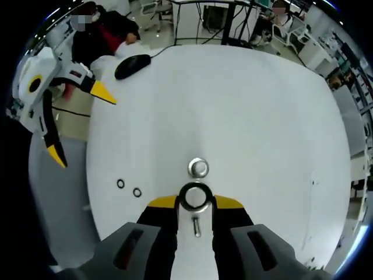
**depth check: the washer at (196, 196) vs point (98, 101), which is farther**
point (98, 101)

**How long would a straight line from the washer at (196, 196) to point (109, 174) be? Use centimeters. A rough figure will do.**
18 cm

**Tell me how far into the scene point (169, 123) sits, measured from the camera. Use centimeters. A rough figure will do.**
24 cm

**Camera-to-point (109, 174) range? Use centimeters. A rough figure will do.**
21 cm

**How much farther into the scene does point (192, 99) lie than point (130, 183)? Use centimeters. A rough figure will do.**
4 cm

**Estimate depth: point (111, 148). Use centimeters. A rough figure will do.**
23 cm

